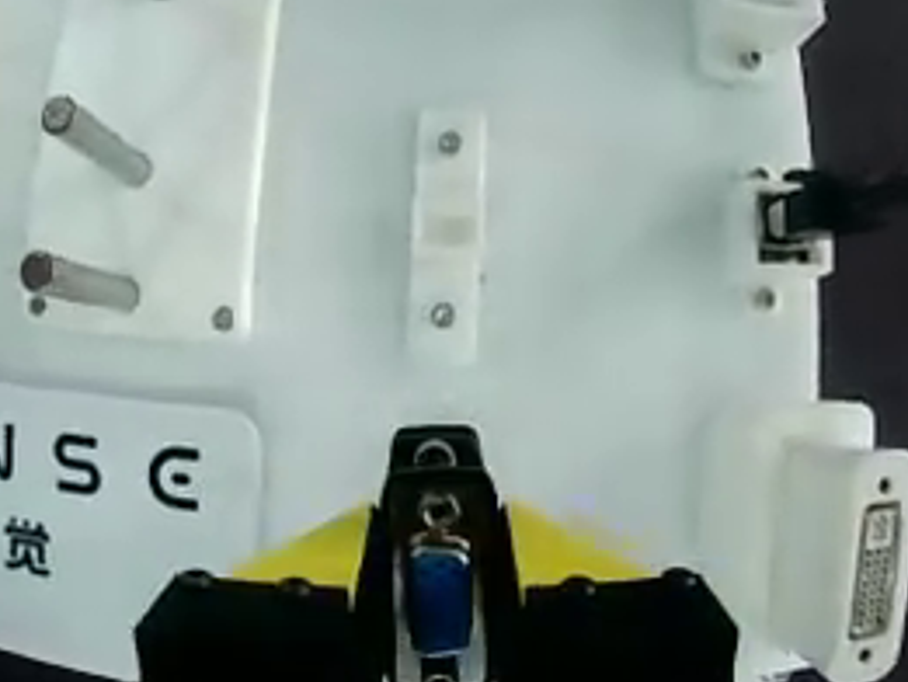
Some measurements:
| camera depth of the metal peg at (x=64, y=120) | 122 millimetres |
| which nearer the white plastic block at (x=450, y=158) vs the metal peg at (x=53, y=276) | The metal peg |
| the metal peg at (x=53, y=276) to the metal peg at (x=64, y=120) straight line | 29 millimetres |
